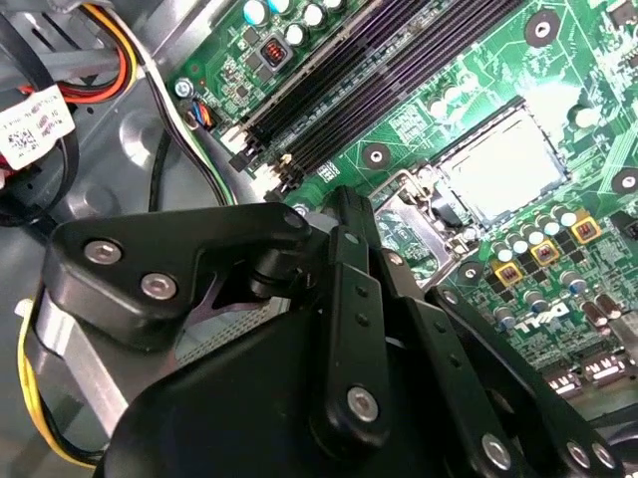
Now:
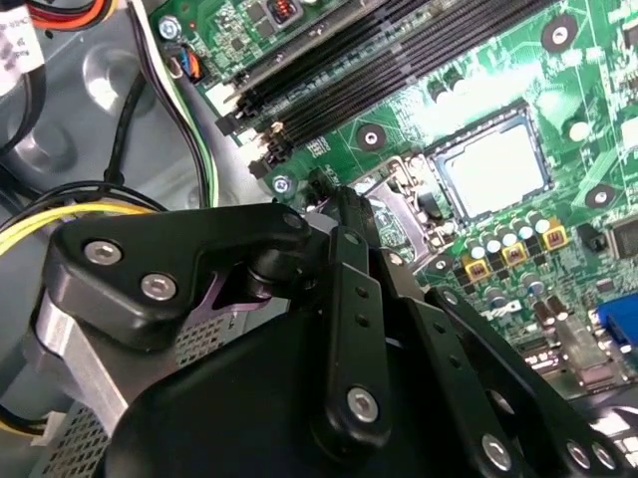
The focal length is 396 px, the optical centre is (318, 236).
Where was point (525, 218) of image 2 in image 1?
[550, 214]
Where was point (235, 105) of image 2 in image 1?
[244, 142]
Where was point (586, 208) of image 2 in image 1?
[615, 195]
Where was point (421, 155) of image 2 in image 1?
[428, 166]
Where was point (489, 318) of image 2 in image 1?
[536, 325]
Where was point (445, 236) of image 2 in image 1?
[468, 243]
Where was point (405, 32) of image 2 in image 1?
[390, 54]
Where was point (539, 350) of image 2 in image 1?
[599, 356]
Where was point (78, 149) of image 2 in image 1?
[121, 204]
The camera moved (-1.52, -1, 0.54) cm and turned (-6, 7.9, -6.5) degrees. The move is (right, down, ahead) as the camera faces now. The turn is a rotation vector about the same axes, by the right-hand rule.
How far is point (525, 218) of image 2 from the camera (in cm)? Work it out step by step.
Same point in image 1: (550, 214)
Lens distortion: small
With the camera's turn undone = (550, 214) rotated by (6, -7.9, 6.5) degrees = (486, 197)
Disparity in x = 486 - 525 = -39 px
Pixels from centre = 486 - 318 = 168 px
Depth = (focal length * move right - pixels from centre * move ahead) / disparity = (396 * (-1.52) - 168 * 0.54) / (-39) = (-601.92 - 90.72) / (-39) = -692.64 / (-39) = 17.8 cm
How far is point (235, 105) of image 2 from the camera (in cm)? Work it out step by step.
Same point in image 1: (244, 142)
Lens distortion: small
With the camera's turn undone = (244, 142) rotated by (6, -7.9, 6.5) degrees = (197, 81)
Disparity in x = 197 - 235 = -38 px
Pixels from centre = 197 - 318 = -121 px
Depth = (focal length * move right - pixels from centre * move ahead) / disparity = (396 * (-1.52) - (-121) * 0.54) / (-38) = (-601.92 - (-65.34)) / (-38) = -536.58 / (-38) = 14.1 cm
